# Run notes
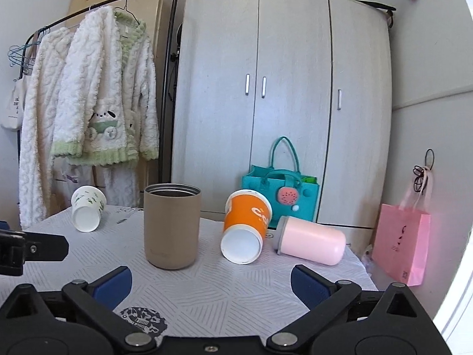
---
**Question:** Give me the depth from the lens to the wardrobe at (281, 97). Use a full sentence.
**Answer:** The distance between the camera and the wardrobe at (281, 97) comes out to 96.9 cm.

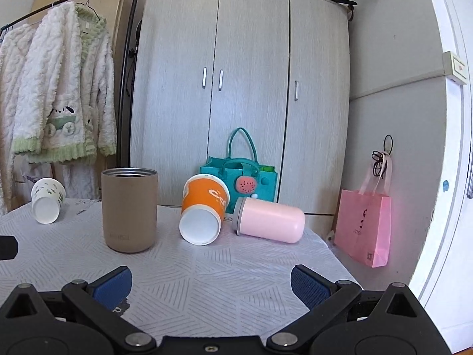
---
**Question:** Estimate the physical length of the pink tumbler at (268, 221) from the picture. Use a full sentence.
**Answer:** The object referred to as the pink tumbler at (268, 221) is roughly 11.6 cm long.

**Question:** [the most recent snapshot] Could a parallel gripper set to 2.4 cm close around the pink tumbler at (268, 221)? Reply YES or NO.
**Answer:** NO

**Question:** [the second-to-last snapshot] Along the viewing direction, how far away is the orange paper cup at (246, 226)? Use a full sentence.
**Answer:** The orange paper cup at (246, 226) has a depth from the camera of 34.1 cm.

